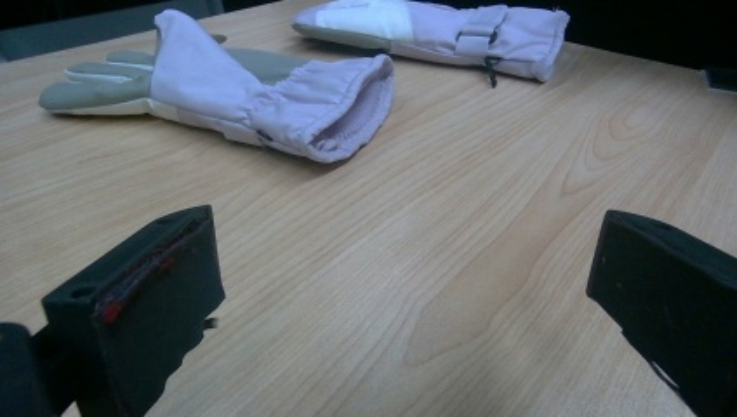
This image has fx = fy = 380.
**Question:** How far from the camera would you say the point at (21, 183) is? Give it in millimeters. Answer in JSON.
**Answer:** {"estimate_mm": 214}

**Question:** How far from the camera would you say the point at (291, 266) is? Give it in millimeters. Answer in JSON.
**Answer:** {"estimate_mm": 165}

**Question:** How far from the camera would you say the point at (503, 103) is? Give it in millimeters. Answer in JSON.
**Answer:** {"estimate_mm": 283}

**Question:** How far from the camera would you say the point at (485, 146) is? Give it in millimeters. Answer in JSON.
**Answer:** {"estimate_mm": 238}

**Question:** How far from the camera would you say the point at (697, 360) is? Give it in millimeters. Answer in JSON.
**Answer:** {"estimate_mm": 64}

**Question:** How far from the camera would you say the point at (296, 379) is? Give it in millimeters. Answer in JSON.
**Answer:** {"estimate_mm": 127}

